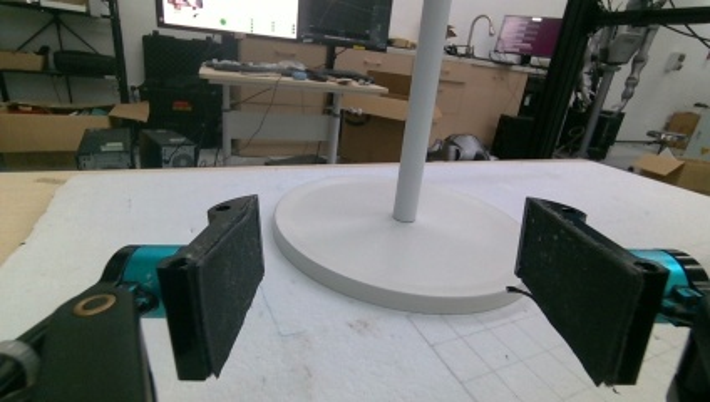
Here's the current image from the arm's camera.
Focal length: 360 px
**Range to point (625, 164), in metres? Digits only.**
3.27

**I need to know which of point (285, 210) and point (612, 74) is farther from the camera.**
point (612, 74)

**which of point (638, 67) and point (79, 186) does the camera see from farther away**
point (638, 67)

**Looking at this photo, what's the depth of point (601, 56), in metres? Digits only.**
2.99

